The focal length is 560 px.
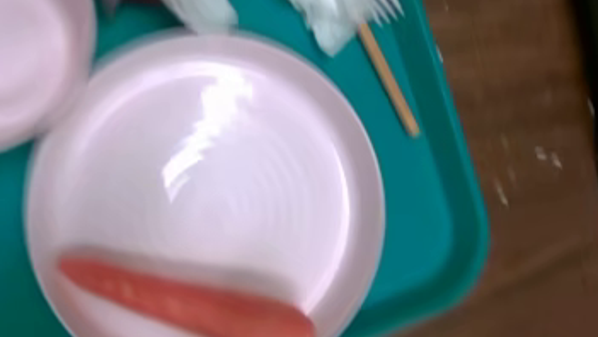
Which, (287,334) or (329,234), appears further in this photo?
(329,234)

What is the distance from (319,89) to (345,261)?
0.098 m

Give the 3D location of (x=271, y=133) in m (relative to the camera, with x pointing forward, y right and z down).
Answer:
(0.313, -0.016, -0.020)

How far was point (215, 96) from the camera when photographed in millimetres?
302

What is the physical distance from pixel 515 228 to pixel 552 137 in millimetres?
67

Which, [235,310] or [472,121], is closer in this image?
[235,310]

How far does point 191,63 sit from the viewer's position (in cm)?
29.2

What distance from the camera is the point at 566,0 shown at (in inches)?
15.16

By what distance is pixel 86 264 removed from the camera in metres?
0.274

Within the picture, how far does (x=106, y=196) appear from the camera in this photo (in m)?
0.285

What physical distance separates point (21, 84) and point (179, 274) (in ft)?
0.424

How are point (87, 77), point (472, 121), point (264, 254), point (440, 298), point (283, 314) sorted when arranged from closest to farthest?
point (87, 77), point (283, 314), point (264, 254), point (440, 298), point (472, 121)

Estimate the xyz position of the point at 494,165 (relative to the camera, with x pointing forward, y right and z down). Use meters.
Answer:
(0.362, 0.123, -0.002)

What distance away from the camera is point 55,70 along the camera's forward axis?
0.906 ft

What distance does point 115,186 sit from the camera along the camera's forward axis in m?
0.287

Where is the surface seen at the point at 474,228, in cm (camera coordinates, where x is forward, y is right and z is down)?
(33.9, 10.4, 3.6)

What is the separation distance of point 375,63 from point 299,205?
9.6 centimetres

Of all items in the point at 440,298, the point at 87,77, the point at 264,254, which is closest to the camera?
the point at 87,77

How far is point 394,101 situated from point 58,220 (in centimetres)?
20.1

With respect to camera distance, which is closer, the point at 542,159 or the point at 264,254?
the point at 264,254

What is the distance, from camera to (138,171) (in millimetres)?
291

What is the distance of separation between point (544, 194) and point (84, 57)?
0.294 meters

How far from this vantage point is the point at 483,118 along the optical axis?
0.361 metres
